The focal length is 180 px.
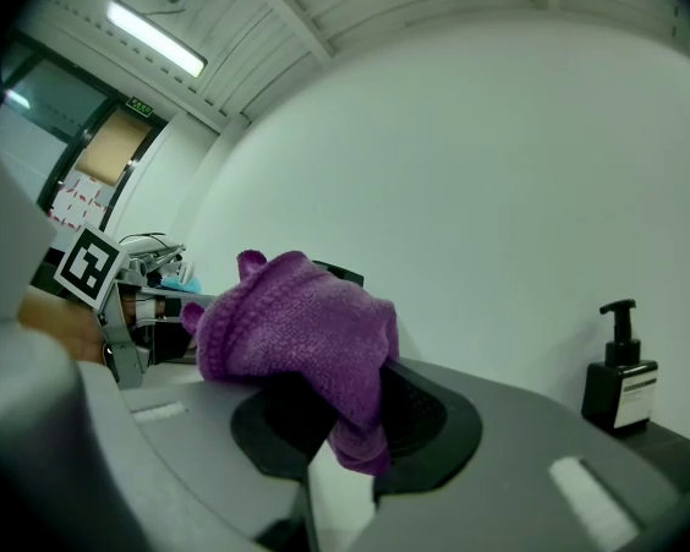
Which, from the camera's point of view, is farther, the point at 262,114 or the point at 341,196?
the point at 262,114

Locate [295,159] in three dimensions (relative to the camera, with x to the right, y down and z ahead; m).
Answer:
(-0.192, -0.427, 0.604)

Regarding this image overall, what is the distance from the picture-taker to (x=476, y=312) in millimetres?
203

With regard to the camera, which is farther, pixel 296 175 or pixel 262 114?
pixel 262 114

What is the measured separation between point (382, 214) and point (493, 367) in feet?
0.965

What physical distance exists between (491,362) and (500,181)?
267 mm

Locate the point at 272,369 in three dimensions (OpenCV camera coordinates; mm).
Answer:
(-32, 40, 74)

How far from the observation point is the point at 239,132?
6.012 feet

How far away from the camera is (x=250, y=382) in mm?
70

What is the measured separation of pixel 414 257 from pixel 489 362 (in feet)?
0.588

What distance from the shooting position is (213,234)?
3.077 ft

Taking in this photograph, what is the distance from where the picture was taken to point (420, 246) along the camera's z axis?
269 mm

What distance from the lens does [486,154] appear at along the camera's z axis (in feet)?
0.751

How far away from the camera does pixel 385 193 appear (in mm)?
331

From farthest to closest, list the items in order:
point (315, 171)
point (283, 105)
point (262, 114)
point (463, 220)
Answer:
point (262, 114), point (283, 105), point (315, 171), point (463, 220)

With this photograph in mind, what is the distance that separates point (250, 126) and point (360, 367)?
8.726ft

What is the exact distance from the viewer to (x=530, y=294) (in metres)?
0.167

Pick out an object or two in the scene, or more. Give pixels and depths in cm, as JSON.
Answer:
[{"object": "cloth", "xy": [301, 329], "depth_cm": 8.2}]
